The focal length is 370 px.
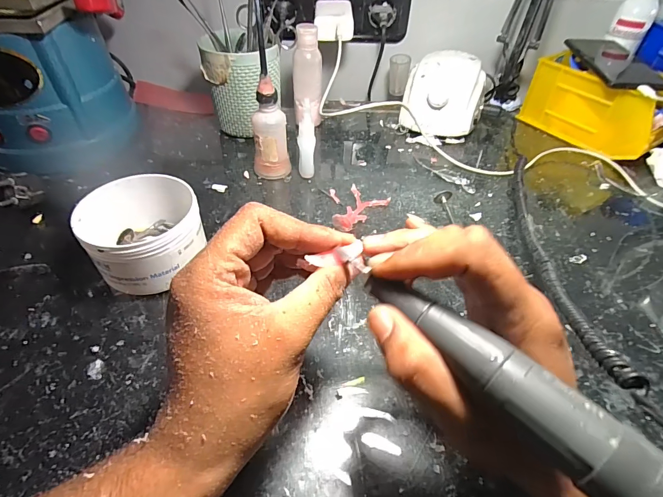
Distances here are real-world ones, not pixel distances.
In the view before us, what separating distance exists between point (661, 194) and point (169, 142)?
0.620 meters

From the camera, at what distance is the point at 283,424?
244 mm

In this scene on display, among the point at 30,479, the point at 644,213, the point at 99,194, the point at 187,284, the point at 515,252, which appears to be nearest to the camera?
the point at 187,284

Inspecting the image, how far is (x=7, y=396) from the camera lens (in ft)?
0.823

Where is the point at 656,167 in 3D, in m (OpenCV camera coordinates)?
(0.398, -0.099, 0.457)

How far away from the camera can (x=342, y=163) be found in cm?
46.9

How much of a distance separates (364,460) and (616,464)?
148 millimetres

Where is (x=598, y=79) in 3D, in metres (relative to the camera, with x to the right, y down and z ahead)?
(0.331, -0.210, 0.463)

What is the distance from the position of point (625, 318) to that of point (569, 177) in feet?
0.713

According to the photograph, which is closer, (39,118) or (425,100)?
(39,118)

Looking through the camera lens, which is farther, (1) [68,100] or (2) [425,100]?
(2) [425,100]

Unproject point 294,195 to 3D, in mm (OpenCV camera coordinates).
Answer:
(-42, -59, 420)

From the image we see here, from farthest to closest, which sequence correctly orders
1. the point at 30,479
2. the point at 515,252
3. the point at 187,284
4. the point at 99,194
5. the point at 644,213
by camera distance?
the point at 644,213 → the point at 515,252 → the point at 99,194 → the point at 30,479 → the point at 187,284

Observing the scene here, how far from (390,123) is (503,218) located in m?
0.226

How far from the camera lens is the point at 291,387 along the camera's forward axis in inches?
6.97

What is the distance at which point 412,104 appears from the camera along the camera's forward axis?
1.653ft

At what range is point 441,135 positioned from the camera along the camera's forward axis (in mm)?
504

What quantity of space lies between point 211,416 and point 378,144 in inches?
16.55

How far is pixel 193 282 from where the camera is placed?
167mm

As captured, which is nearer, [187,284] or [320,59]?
[187,284]

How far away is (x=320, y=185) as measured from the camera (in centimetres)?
43.4

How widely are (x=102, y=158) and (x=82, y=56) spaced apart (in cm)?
10.4

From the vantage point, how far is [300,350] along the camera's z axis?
17.6 centimetres
